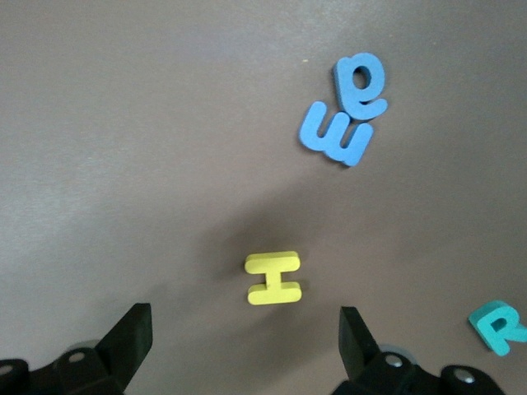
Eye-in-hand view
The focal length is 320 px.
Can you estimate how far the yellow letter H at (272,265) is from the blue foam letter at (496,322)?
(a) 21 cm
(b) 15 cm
b
